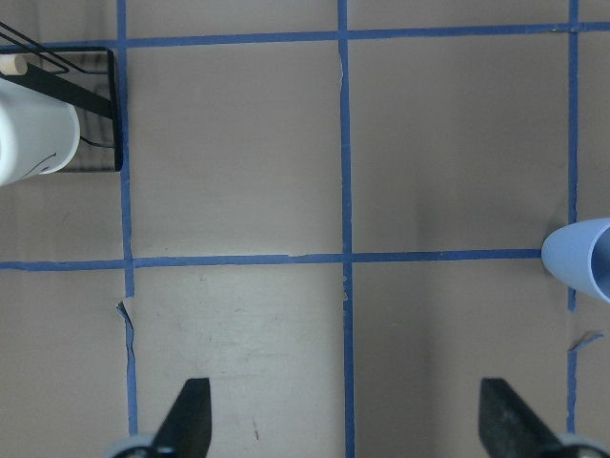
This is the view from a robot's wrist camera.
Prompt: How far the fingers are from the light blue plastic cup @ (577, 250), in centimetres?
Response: Right now, the light blue plastic cup @ (577, 250) is 32 cm from the gripper tips.

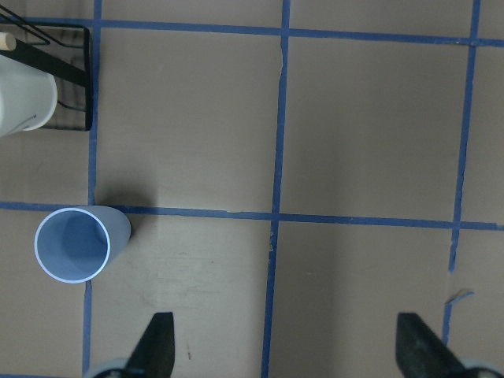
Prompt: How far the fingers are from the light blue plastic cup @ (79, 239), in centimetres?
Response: Right now, the light blue plastic cup @ (79, 239) is 37 cm from the gripper tips.

